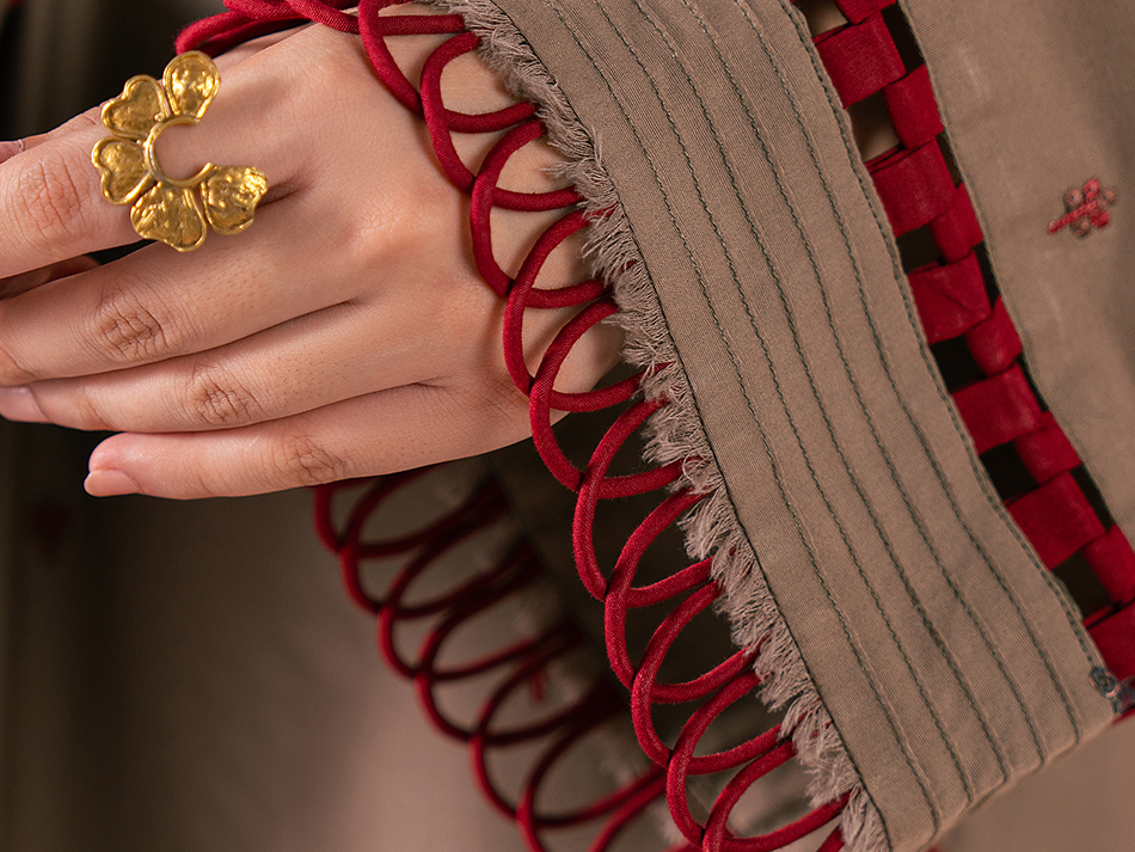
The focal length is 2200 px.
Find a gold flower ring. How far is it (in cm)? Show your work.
Pixel: (147, 176)
Edge pixels: (142, 75), (201, 240)
Size in the image = sqrt((201 - 142)**2 + (240 - 75)**2) = 175 px
Real size ~ 2.8 cm
Distance from the camera = focal length * real size / size in the image = 2200 * 2.8 / 175 = 35.2 cm
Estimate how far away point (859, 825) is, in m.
0.380
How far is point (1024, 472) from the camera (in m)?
0.422
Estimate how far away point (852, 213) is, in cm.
39.8
